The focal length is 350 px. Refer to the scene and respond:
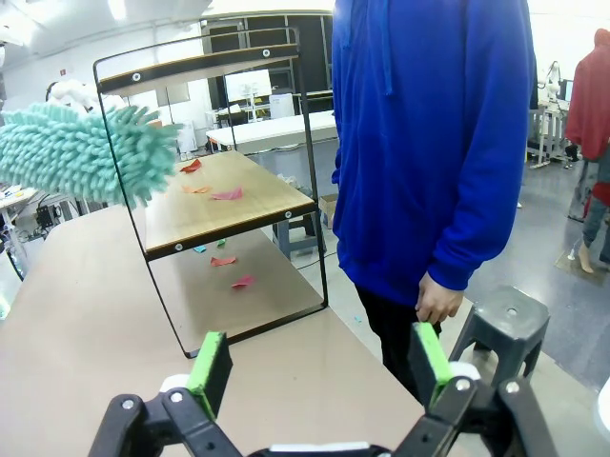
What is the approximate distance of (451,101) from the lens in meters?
0.40

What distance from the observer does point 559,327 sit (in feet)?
4.19

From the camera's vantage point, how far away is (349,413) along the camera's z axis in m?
0.32

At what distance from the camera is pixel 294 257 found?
2.37 meters

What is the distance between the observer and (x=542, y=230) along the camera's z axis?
2.11 m

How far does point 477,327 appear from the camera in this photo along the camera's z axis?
1.00m

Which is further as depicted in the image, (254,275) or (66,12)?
(66,12)

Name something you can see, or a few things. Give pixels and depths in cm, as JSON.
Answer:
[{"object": "person", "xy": [430, 143], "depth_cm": 44.0}]

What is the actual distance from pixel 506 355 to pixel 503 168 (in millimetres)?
800

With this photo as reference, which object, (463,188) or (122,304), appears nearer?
(463,188)

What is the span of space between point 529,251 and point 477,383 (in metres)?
2.29

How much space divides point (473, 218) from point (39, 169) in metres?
0.55

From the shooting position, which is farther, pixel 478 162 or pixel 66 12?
pixel 66 12

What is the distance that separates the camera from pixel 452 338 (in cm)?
139.8

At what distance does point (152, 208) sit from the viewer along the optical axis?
0.45 meters

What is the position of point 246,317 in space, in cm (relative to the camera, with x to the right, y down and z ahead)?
(-8.6, 11.7, 47.8)

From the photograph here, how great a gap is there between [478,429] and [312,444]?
0.25m

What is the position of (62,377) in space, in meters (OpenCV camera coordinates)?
(-0.350, 0.203, 0.373)
